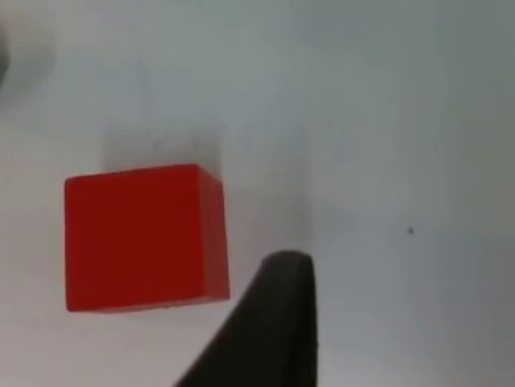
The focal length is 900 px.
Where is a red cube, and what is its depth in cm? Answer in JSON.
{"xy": [143, 229], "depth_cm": 32.5}
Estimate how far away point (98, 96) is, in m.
0.39
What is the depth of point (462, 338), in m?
0.36
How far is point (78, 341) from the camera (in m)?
0.36
